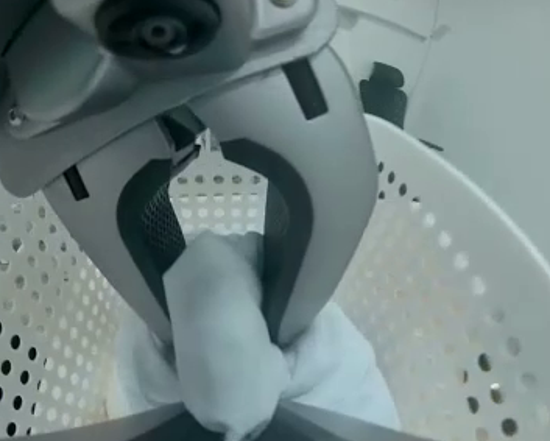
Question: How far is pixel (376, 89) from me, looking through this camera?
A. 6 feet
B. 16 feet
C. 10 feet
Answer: A.

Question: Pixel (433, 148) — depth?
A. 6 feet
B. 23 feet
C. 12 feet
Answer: A.

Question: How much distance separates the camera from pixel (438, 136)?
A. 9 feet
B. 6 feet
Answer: B.

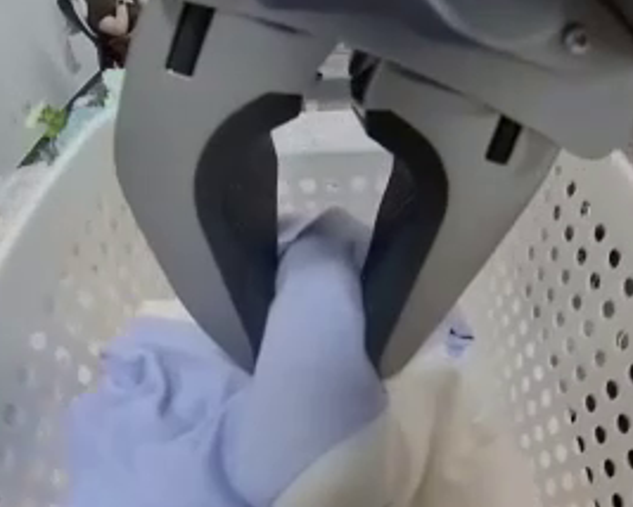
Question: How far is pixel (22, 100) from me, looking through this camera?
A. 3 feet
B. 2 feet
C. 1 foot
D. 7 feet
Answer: D.

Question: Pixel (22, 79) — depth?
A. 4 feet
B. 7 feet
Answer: B.

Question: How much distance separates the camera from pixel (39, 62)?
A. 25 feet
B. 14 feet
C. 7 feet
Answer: C.

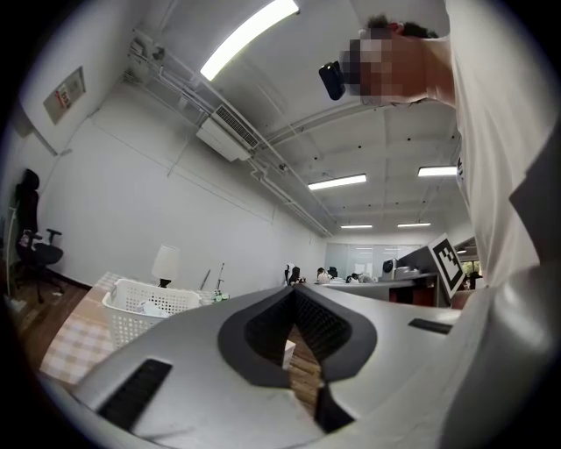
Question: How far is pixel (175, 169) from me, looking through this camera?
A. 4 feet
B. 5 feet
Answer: B.

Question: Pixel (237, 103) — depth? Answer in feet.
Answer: 5 feet

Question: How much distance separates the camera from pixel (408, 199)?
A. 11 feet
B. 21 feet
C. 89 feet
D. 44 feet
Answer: A.

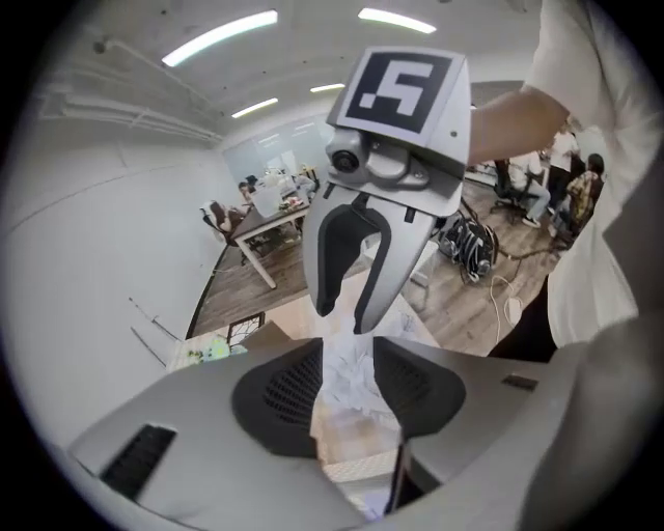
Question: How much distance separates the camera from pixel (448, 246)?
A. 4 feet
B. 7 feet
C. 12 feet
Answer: A.

